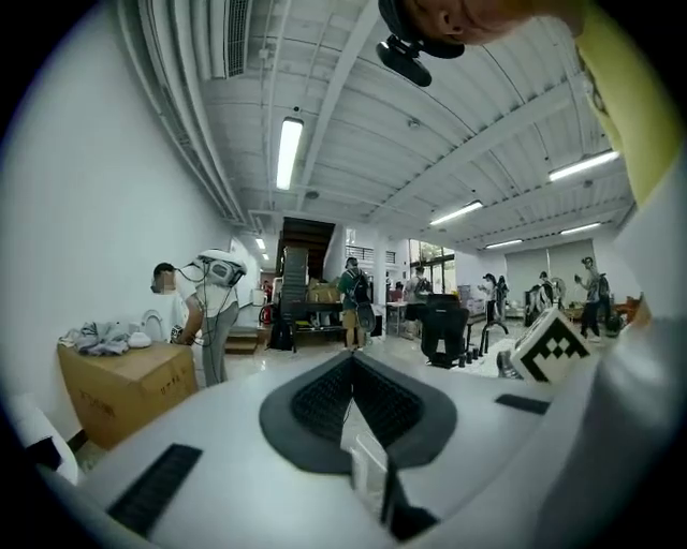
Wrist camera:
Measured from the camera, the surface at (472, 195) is 248 cm away.
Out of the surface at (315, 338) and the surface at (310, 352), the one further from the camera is the surface at (315, 338).
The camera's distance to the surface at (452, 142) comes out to 148 cm.
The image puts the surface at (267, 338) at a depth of 271 cm.
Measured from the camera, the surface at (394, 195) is 283 cm away.
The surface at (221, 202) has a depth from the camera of 238 cm.
